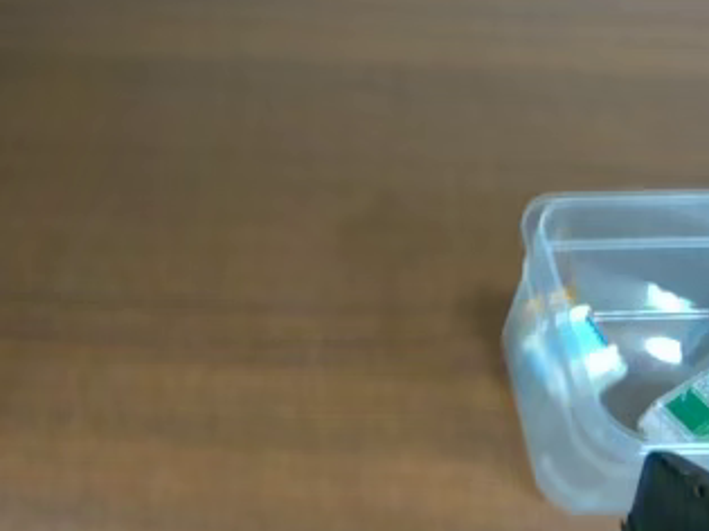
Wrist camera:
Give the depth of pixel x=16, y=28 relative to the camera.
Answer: Looks like 56.7 cm.
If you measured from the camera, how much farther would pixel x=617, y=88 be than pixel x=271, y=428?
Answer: It's 20.0 cm deeper.
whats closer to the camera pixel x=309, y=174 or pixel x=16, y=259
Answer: Looks like pixel x=16, y=259.
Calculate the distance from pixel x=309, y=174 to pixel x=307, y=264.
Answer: About 7.8 cm, straight-line.
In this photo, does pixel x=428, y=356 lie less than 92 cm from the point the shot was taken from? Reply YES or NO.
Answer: YES
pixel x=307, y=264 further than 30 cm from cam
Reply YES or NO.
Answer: YES
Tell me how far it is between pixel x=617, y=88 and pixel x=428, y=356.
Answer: Close to 29.8 cm.
